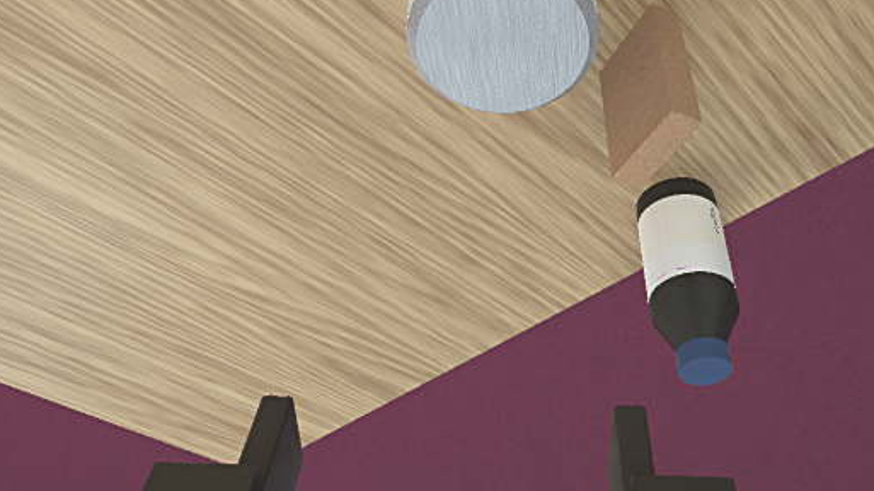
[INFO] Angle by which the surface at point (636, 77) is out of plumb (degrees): 0
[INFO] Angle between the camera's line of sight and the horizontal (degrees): 40
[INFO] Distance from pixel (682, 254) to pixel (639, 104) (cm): 12
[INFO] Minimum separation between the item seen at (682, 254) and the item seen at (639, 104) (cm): 9
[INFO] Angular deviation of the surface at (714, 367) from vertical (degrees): 89
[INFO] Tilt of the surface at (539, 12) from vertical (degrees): 90
